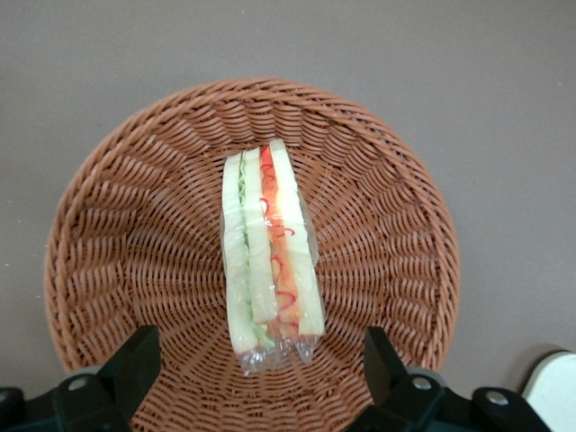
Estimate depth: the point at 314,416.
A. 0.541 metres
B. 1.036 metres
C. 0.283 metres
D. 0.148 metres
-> C
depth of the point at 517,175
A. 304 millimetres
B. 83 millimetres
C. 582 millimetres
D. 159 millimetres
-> A
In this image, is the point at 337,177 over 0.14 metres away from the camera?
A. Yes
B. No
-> A
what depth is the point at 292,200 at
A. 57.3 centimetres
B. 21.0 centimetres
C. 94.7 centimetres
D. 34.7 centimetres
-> B
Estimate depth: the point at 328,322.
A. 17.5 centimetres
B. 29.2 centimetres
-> B
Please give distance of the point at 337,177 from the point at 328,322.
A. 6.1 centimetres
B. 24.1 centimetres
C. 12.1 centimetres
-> C
